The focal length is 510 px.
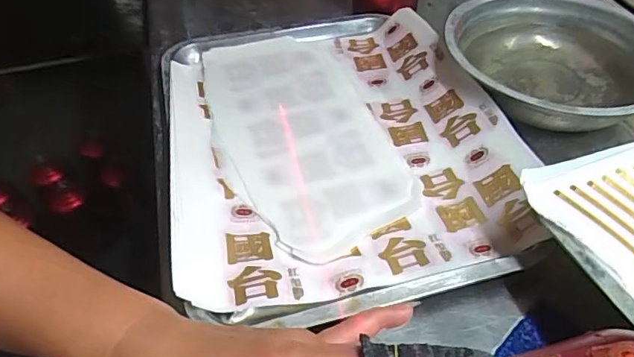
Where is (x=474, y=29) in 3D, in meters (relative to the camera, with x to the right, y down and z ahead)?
(0.162, -0.154, 0.515)

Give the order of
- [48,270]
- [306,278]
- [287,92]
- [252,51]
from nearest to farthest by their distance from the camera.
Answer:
[48,270]
[306,278]
[287,92]
[252,51]

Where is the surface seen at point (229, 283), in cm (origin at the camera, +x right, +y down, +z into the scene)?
(-5.7, 6.8, 33.5)

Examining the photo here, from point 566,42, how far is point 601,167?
9.17 inches

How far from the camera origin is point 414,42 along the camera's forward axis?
510 mm

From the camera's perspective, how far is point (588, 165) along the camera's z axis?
32.9cm

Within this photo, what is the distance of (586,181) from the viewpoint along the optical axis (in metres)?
0.322

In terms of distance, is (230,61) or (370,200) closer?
(370,200)

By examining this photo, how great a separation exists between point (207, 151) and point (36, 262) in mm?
166

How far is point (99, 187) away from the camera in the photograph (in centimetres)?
109.7

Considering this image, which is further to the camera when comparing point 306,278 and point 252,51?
point 252,51

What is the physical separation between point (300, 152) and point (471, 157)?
0.141 m

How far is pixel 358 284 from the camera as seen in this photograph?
1.096 feet

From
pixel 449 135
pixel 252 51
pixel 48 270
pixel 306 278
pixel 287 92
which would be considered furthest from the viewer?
pixel 252 51

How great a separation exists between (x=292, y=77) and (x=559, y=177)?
0.902ft

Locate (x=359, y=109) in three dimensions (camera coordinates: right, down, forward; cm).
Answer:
(3.9, -6.3, 46.7)

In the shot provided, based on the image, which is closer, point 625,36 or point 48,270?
point 48,270

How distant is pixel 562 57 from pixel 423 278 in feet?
1.017

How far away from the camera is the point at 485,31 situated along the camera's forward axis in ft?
1.737

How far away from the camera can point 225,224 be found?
0.371m

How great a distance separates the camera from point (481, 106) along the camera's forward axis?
42.6 cm

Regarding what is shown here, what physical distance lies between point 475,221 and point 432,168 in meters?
0.062

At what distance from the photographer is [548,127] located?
1.405 feet
